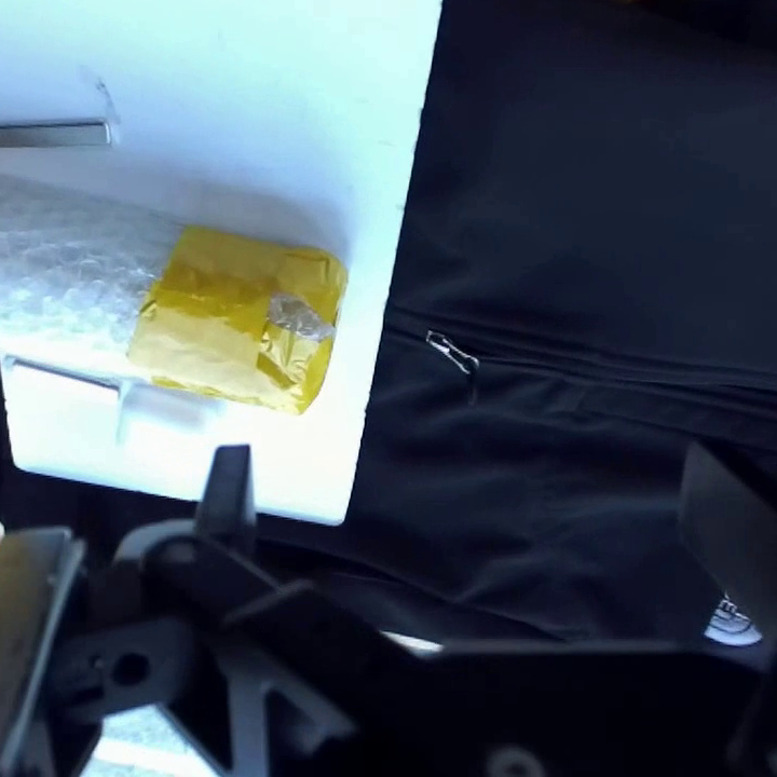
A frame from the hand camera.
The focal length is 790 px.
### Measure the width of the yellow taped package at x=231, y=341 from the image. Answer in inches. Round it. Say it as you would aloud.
Three inches.

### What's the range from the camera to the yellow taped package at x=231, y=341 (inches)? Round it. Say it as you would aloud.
Twelve inches.

